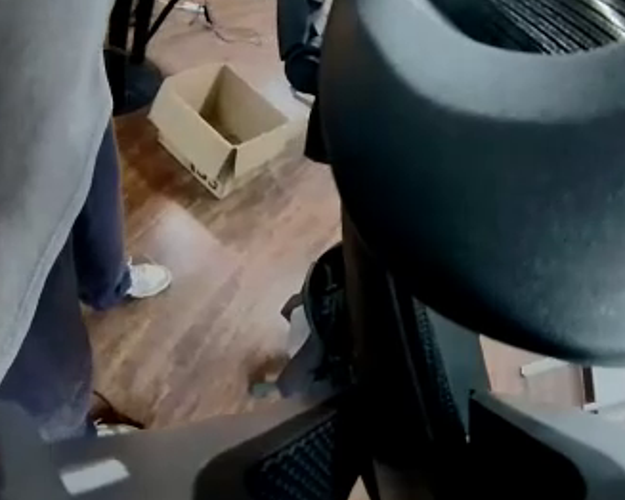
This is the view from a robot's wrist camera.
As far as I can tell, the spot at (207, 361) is 2.8 feet from the camera.
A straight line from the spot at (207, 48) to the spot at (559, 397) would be 10.0 feet long.
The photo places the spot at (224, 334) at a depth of 3.0 feet.
